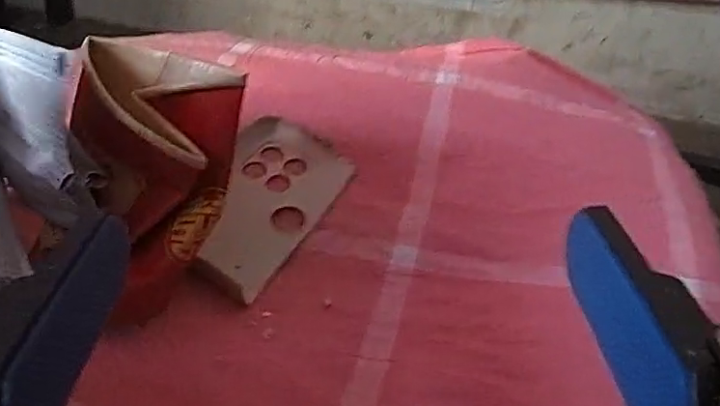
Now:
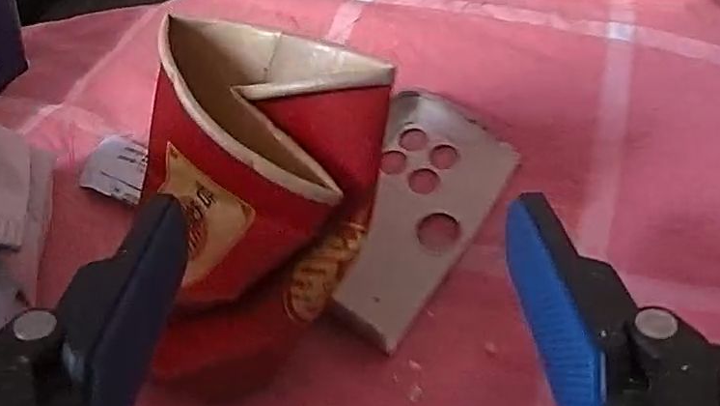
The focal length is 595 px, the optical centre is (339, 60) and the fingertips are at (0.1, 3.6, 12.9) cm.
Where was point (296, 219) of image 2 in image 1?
[175, 183]
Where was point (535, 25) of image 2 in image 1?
[374, 72]
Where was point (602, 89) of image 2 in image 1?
[426, 119]
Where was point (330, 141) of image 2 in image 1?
[200, 127]
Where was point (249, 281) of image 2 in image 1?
[140, 231]
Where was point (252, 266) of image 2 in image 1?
[143, 220]
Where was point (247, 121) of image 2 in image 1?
[142, 111]
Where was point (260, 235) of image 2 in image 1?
[149, 197]
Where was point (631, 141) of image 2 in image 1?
[448, 158]
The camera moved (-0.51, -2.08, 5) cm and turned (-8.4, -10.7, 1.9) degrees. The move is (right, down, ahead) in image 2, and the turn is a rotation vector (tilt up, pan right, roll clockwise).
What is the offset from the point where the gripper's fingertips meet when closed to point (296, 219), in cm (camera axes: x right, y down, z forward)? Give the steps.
Match in image 1: (175, 183)
Lens distortion: small
With the camera's turn undone = (175, 183) rotated by (8.4, 10.7, -1.9) degrees = (295, 95)
Disparity in y = 95 − 219 = -124 px
Pixels from centre = 95 − 60 = 35 px
Depth = (focal length × move down − pixels from centre × move ahead) ÷ disparity = (595 × (-2.08) − 35 × 5) ÷ (-124) = (-1237.6 − 175) ÷ (-124) = -1412.6 ÷ (-124) = 11.4 cm
Right of the camera = (x − centre x) × depth ÷ focal length = (296 − 339) × 11.4 ÷ 595 = -0.8 cm
Down from the camera = (y − centre y) × depth ÷ focal length = (219 − 60) × 11.4 ÷ 595 = 3.0 cm
From the fingertips = (right, down, depth) − fingertips = (-0.8, 3.0, 11.4) − (0.1, 3.6, 12.9) = (-0.9, -0.6, -1.5) cm
Between the fingers? yes
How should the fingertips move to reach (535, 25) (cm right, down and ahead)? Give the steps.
Match in image 1: (374, 72)
Lens distortion: too large to triangulate
Depth ≈ 20.3 cm
Right of the camera ≈ 7.0 cm
Down from the camera ≈ -1.2 cm
From the fingertips = (right, down, depth) − fingertips = (7.0, -1.2, 20.3) − (0.1, 3.6, 12.9) = (6.9, -4.8, 7.4) cm
Between the fingers? no
